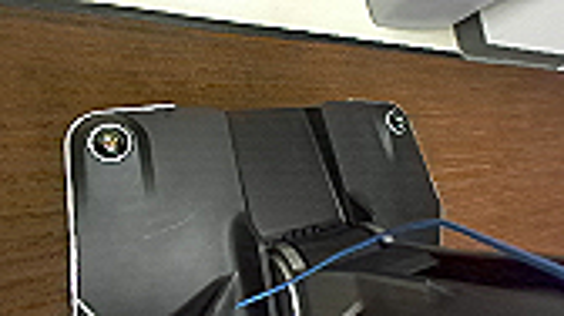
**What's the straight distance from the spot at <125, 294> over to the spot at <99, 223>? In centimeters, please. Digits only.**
10

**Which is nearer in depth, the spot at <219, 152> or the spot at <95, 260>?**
spot at <95, 260>

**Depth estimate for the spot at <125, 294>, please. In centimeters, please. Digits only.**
38

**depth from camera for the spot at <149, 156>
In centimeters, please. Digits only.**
44

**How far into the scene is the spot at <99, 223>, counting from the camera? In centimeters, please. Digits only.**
39

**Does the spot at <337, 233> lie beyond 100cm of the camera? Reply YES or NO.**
NO

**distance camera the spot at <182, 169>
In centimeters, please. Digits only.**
45

